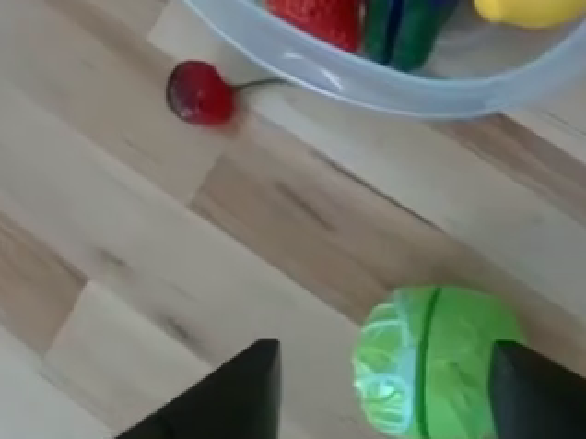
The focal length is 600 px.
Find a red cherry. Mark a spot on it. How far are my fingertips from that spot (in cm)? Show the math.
Where the fingertips would meet: pixel (399, 372), depth ~ 11.0 cm
Red cherry: pixel (201, 102), depth ~ 20.4 cm
Forward = object depth - fingertip depth = 20.4 - 11.0 = 9.4 cm
Right of the fingertips ~ -5.9 cm
Down from the fingertips ~ -7.6 cm
Straight-line distance = sqrt(forward**2 + right**2 + down**2) = sqrt(9.4**2 + (-5.9)**2 + (-7.6)**2) = 13.5 cm
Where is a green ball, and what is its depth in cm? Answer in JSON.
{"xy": [432, 332], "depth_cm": 16.7}
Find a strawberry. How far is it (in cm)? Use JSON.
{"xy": [308, 0], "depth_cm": 17.5}
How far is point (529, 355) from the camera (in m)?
0.100
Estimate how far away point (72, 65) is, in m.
0.226
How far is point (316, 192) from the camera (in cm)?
21.0
